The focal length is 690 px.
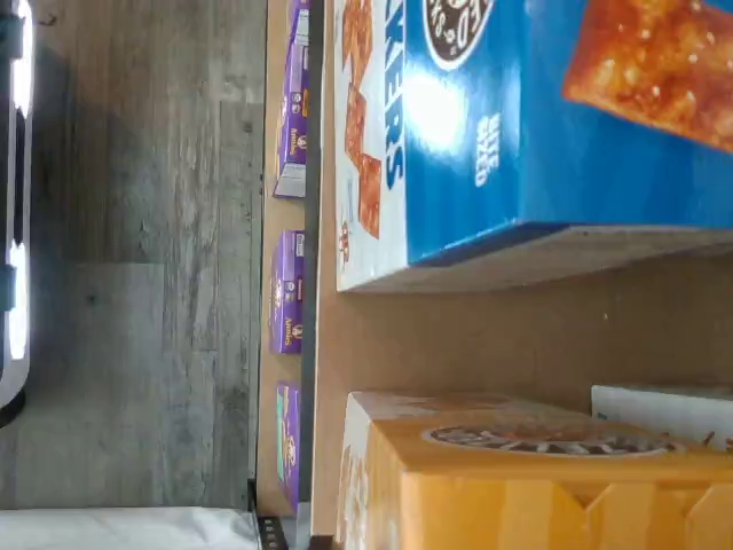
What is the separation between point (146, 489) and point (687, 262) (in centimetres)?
83.3

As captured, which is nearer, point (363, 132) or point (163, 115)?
point (363, 132)

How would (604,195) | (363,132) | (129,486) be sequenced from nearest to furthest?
(604,195) → (363,132) → (129,486)

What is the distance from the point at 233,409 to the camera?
3.297 feet

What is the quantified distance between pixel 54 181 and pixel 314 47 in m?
0.733

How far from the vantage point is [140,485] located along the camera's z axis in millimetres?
970

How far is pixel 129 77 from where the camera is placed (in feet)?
3.328

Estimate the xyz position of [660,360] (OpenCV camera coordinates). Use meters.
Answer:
(0.143, 0.037, 0.350)

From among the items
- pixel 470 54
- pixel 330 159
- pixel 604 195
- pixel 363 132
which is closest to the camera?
pixel 604 195

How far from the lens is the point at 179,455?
98.4 centimetres

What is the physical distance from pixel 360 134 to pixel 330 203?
71 millimetres

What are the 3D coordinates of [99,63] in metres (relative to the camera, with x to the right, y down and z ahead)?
(-0.401, -0.324, 1.007)

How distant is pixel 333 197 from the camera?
1.067ft

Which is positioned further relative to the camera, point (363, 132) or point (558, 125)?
point (363, 132)

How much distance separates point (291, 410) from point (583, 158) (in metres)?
0.702

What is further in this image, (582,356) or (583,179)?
(582,356)

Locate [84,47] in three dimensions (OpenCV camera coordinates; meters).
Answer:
(-0.422, -0.346, 1.005)

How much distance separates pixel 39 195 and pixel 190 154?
21.5 cm

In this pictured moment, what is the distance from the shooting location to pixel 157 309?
99.5 centimetres

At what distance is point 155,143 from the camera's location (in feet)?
3.325

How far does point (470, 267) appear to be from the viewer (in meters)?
0.197

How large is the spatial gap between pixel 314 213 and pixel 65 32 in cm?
83.5

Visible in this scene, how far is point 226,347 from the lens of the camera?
1.010 m
